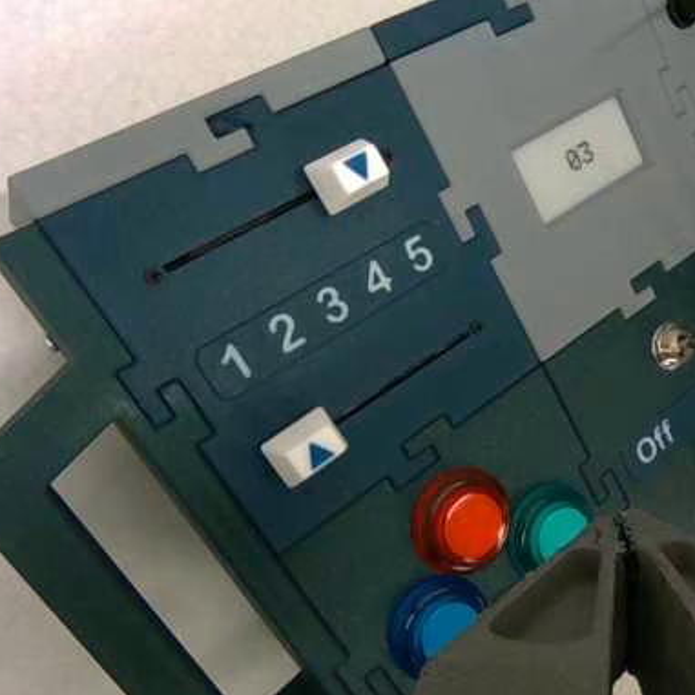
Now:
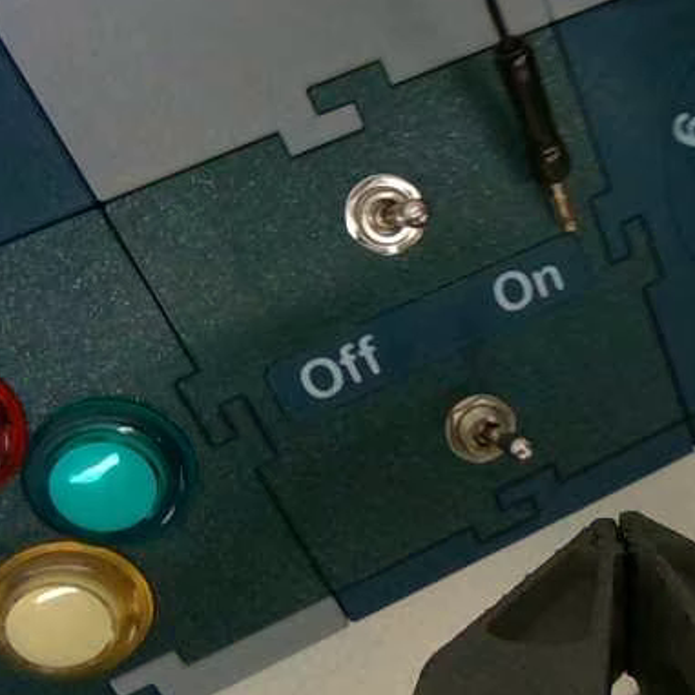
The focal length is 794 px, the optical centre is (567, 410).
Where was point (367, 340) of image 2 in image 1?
[665, 422]
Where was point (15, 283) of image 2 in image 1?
[504, 419]
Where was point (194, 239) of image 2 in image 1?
[585, 377]
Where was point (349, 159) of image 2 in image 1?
[652, 317]
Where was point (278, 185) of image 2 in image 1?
[620, 338]
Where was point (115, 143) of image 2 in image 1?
[547, 327]
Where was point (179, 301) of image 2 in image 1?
[579, 415]
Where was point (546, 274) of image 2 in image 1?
out of view
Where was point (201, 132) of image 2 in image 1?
[585, 314]
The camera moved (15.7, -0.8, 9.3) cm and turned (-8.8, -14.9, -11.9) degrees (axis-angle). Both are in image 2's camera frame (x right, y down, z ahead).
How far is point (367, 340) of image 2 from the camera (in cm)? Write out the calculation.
Match in image 1: (665, 422)
Lens distortion: small
Without the rotation = (665, 422) rotated by (8.8, 14.9, 11.9) degrees = (895, 340)
Disparity in x = 895 - 367 = 528 px
Pixels from centre = 895 - 567 = 328 px
Depth = (focal length * move right - pixels from centre * move ahead) / disparity = (794 * 15.7 - 328 * 9.3) / 528 = (12465.8 - 3050.4) / 528 = 9415.4 / 528 = 17.8 cm
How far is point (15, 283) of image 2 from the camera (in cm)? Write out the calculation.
Match in image 1: (504, 419)
Lens distortion: too large to triangulate
Estimated depth ~ 15.3 cm
